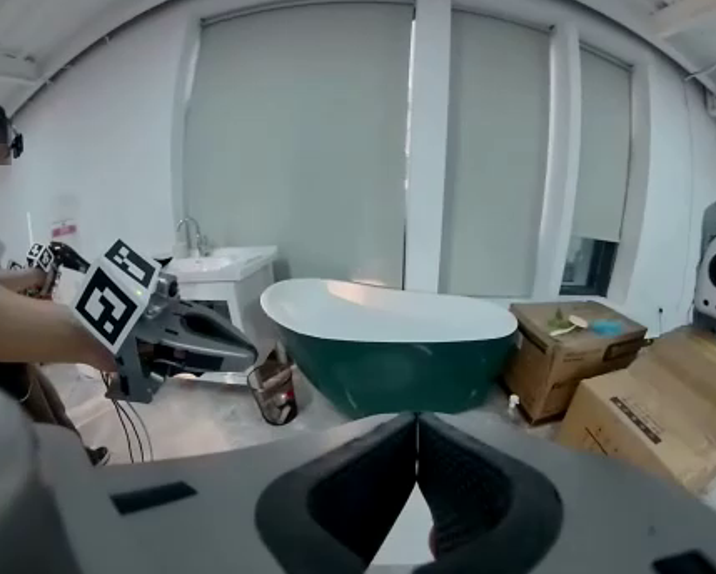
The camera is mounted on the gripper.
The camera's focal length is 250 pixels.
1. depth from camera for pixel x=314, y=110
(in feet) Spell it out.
Five feet
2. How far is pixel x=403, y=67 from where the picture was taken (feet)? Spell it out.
Four feet
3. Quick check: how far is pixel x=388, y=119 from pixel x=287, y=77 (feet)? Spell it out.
Two feet
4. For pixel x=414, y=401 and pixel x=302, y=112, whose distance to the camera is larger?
Pixel x=302, y=112
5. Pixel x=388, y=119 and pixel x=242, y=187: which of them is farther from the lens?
Pixel x=242, y=187
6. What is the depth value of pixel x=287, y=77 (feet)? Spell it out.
Four feet
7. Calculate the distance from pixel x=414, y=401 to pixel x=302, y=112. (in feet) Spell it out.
Six feet
